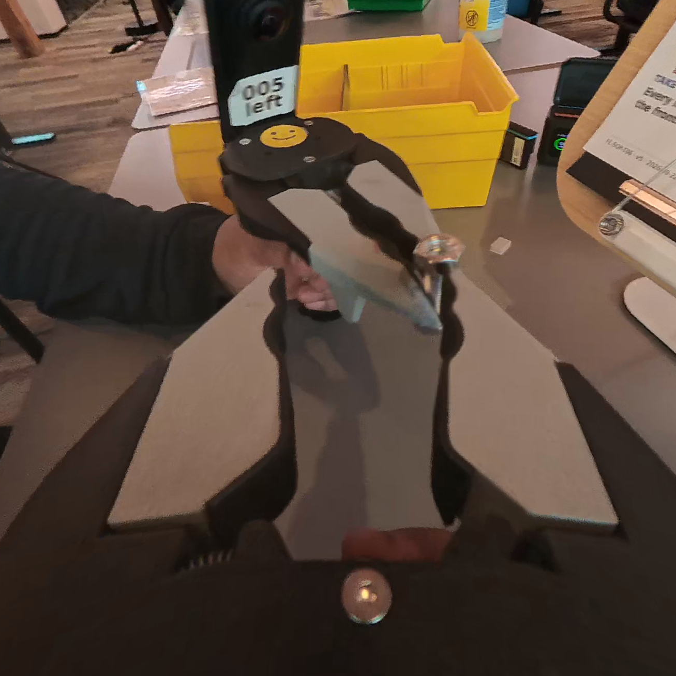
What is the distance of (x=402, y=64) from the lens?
0.460 m

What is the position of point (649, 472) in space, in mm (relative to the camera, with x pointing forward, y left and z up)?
(67, -52, -22)

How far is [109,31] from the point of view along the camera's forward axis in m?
4.476

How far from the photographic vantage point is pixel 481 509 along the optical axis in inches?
2.69

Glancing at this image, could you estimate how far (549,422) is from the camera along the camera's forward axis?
0.077 meters

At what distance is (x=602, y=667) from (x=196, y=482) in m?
0.058

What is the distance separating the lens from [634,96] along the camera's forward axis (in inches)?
8.34

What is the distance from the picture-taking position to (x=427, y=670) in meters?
0.046

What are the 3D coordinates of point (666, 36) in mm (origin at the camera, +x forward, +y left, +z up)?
(198, -175, 161)

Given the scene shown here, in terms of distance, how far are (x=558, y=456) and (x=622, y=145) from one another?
0.231 metres

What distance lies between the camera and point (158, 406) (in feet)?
0.276

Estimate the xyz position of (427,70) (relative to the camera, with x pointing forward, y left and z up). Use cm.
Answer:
(46.1, -10.8, 31.7)

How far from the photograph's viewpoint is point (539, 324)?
28.6 centimetres

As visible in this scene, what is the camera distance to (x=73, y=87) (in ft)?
10.896
